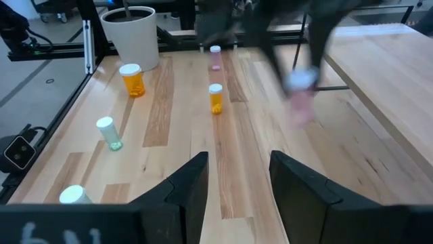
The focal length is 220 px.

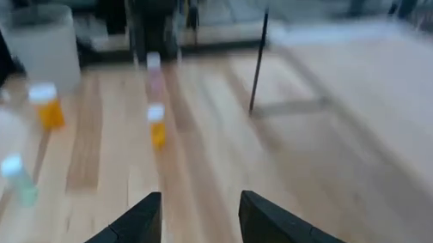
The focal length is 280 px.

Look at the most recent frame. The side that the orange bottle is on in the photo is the left.
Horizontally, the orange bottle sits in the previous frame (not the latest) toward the left.
